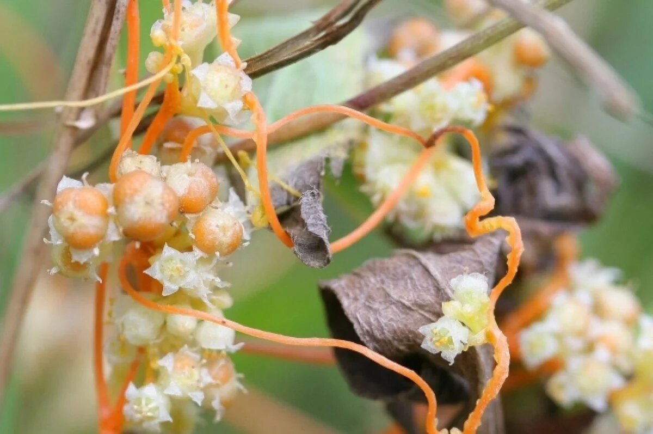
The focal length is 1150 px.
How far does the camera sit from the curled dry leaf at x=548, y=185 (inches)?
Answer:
Approximately 4.1 inches
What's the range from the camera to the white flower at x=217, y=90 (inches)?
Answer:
Approximately 3.0 inches
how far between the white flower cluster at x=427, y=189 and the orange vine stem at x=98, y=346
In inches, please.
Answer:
Approximately 1.1 inches
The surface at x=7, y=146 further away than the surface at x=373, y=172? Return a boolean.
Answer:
True
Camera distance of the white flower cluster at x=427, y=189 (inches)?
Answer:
Approximately 3.6 inches
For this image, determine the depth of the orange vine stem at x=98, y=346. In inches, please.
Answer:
Approximately 3.2 inches
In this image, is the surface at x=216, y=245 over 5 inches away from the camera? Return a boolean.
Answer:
False
